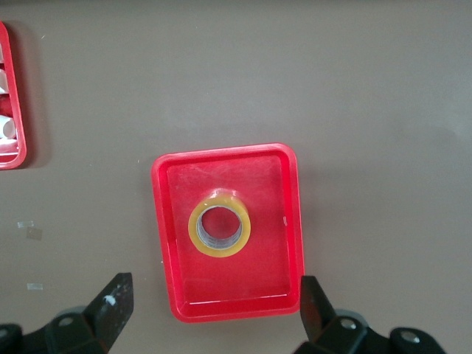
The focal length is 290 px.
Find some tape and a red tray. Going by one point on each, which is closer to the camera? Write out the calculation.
Tape: at (209, 245), depth ≈ 52.5 cm
Red tray: at (251, 283), depth ≈ 57.9 cm
Depths: 52.5 < 57.9
Answer: tape
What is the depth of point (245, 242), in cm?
52.4
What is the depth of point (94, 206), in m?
0.561
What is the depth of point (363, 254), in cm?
57.1
